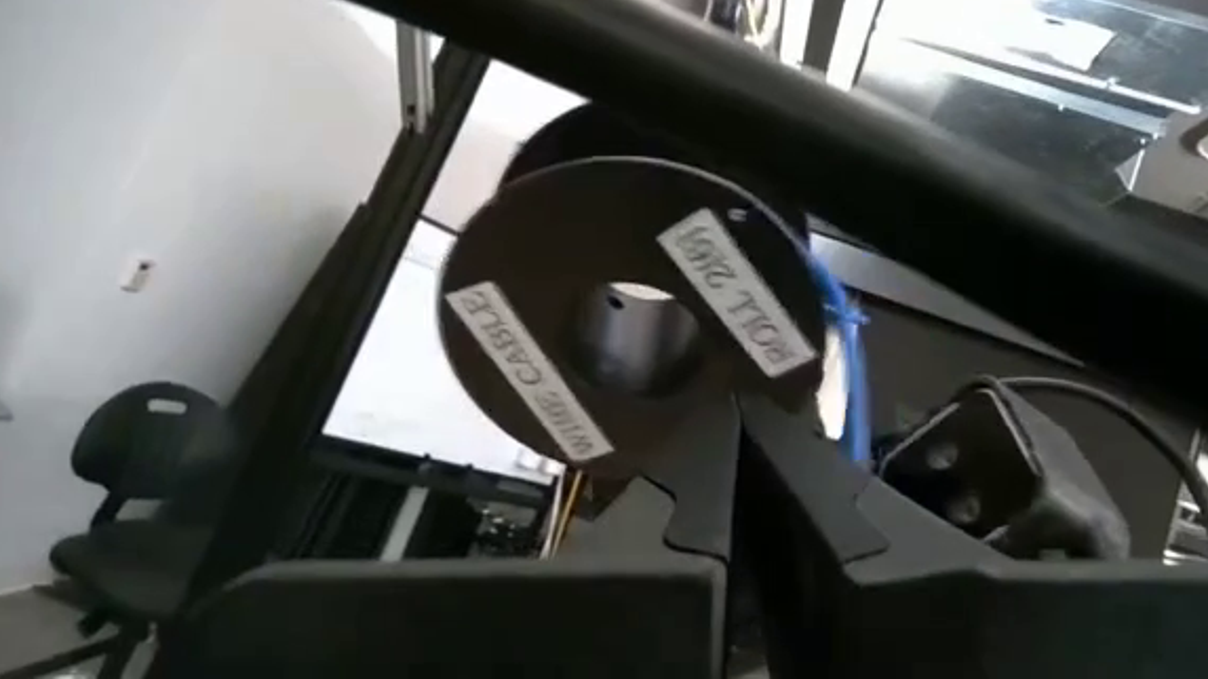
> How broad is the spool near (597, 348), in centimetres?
approx. 6.7 cm
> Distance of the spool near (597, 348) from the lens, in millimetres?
approx. 129 mm
